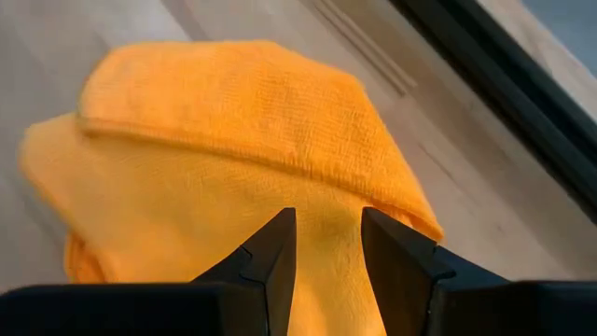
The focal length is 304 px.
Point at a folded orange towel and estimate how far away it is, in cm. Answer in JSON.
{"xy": [233, 140], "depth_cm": 11.7}
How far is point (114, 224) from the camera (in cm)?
14.9
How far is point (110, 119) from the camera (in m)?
0.12
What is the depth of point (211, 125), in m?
0.12
